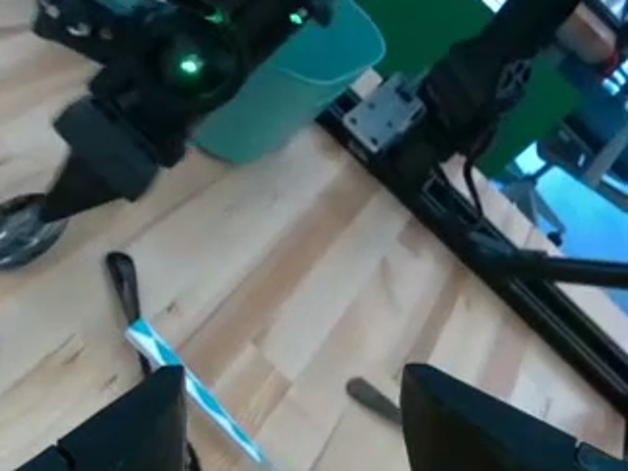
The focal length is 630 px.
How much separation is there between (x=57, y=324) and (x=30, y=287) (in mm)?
30

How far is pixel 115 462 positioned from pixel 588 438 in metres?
0.67

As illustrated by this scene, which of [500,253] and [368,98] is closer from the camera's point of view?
[500,253]

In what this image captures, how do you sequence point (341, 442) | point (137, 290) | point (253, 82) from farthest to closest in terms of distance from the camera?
point (253, 82)
point (341, 442)
point (137, 290)

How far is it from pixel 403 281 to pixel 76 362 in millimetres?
336

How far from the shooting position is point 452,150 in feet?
2.18

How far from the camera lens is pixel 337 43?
0.61 metres

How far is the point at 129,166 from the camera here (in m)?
0.30

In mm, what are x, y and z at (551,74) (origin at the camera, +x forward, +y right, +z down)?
(1844, 637, -434)

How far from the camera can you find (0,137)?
0.43m

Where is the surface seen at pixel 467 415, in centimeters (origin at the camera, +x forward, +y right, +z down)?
(8.5, 2.0, 2.4)

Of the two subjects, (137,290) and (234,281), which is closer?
(137,290)

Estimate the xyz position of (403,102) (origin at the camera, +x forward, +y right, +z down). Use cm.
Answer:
(75.4, 9.9, -15.1)

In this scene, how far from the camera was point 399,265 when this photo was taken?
62.1 centimetres

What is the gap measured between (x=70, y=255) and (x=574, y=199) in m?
2.94

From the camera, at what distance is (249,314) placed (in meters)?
0.47

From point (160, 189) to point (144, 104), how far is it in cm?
15.9

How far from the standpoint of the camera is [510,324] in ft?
2.21

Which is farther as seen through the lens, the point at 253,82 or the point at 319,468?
the point at 253,82

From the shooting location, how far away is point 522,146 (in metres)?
1.92

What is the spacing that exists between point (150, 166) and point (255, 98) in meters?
0.21

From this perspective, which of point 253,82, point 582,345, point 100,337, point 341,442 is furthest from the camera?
point 582,345

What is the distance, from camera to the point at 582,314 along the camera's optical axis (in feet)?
2.39
